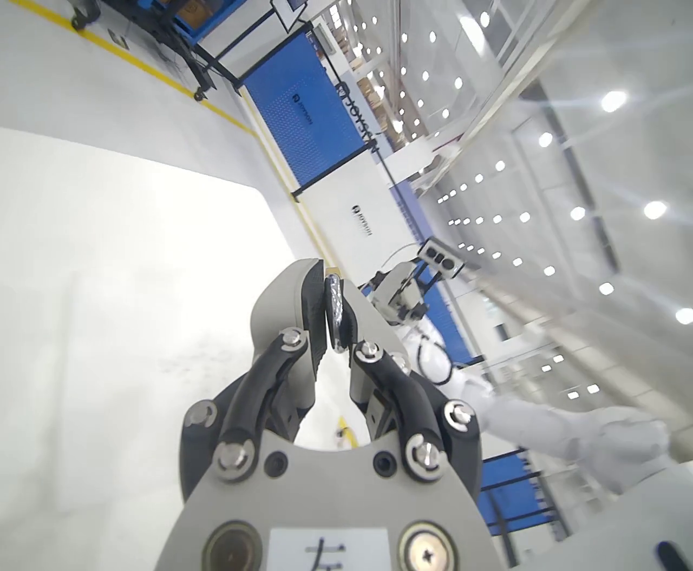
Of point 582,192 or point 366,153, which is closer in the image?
point 366,153

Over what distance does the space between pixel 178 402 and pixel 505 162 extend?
267.20 inches

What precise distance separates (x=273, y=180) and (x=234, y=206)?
259.3 centimetres

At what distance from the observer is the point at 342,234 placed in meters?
3.318

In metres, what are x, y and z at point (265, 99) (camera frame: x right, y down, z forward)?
(-0.855, -2.230, 2.999)

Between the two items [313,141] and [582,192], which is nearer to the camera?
[313,141]

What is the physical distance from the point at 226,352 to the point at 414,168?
6535 millimetres

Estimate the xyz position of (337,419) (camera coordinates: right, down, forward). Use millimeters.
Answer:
(0, 301, 581)

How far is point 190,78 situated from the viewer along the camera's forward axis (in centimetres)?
213.8

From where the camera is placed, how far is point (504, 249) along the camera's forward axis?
245.70 inches

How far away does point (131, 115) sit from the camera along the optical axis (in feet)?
4.467

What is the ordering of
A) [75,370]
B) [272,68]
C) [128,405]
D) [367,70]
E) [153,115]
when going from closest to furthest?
1. [75,370]
2. [128,405]
3. [153,115]
4. [272,68]
5. [367,70]

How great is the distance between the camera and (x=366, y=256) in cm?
333.5

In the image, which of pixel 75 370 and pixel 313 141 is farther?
pixel 313 141

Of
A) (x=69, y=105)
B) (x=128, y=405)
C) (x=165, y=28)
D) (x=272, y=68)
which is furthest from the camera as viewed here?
(x=272, y=68)

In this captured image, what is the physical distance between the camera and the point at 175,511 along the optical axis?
22.9 centimetres

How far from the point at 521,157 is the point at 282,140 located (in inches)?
188.51

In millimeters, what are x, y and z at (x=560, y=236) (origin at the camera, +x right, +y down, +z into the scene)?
(4546, -1032, 5065)

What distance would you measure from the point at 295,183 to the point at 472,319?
5049 millimetres

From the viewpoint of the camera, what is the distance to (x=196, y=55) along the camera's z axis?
2386mm

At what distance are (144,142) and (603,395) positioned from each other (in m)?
7.995

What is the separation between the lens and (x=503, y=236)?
6095 millimetres

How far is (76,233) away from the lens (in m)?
0.253
